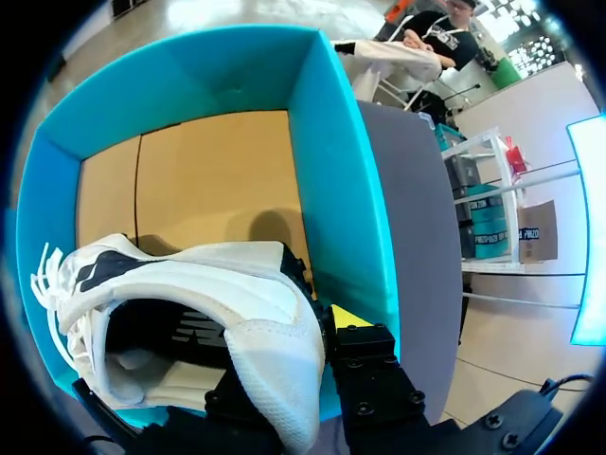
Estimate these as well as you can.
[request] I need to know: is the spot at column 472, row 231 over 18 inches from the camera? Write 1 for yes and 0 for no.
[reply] 1
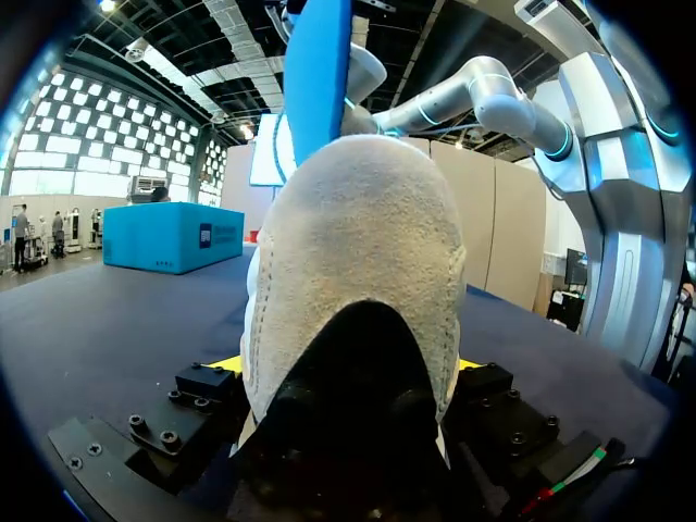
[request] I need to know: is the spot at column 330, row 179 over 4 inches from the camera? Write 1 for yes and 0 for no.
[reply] 0
